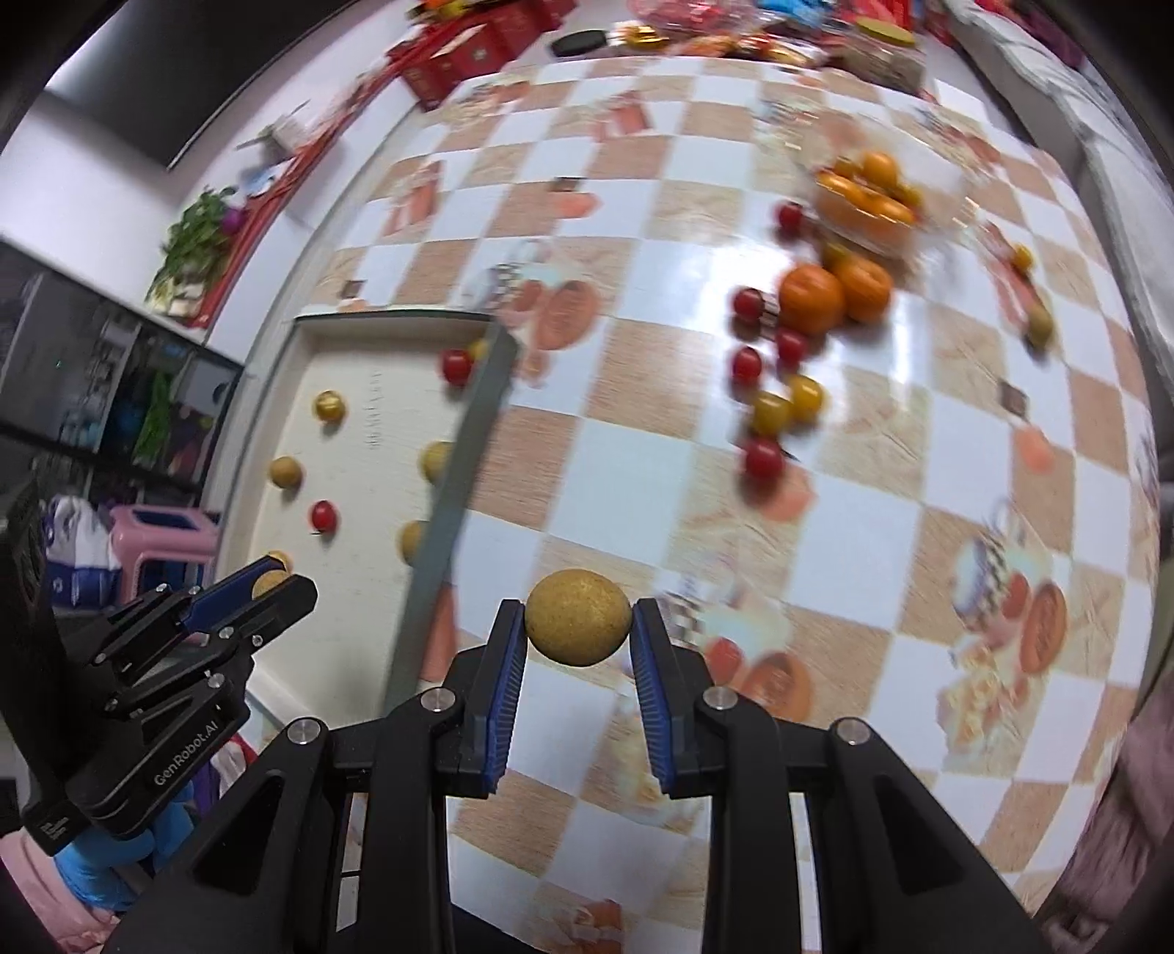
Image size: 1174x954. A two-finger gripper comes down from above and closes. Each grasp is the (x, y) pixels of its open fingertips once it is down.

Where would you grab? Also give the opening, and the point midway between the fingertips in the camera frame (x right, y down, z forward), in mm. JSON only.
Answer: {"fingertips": [[285, 503], [302, 445]], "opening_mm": 45, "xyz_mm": [-214, -20, 294]}

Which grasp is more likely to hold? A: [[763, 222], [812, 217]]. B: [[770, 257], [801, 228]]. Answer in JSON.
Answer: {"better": "A", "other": "finger_hits_object"}

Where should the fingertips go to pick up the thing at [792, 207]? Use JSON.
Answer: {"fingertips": [[758, 217], [821, 230]]}

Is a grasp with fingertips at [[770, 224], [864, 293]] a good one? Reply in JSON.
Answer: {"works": false, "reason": "finger_hits_object"}

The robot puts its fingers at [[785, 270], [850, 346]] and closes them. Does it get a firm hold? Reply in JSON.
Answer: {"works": true}

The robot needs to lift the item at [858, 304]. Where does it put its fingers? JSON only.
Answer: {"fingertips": [[793, 258], [879, 352]]}

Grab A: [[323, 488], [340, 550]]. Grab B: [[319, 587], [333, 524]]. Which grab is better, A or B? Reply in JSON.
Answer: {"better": "A", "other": "finger_hits_object"}

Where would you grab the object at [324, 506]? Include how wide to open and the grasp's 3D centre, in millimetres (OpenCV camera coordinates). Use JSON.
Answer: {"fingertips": [[324, 551], [337, 487]], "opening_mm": 45, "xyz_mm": [-168, 12, 276]}

